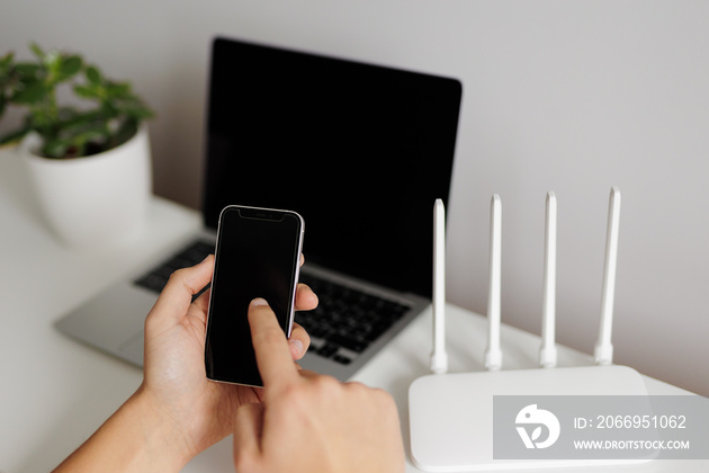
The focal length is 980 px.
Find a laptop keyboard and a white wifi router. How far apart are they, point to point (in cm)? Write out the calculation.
Laptop keyboard: pixel (322, 322), depth ≈ 85.0 cm
White wifi router: pixel (472, 393), depth ≈ 77.8 cm
Offset across the image ≈ 12.9 cm
Depth offset = 85.0 − 77.8 = 7.2 cm
Distance = √(offset across the image² + depth offset²) = √(12.9² + 7.2²) = 14.8 cm
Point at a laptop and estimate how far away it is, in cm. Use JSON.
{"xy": [319, 176], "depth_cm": 89.1}
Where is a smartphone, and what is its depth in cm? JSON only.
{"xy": [250, 278], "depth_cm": 74.1}
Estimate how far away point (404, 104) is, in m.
0.829
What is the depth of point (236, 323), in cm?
73.7
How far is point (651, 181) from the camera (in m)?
0.812
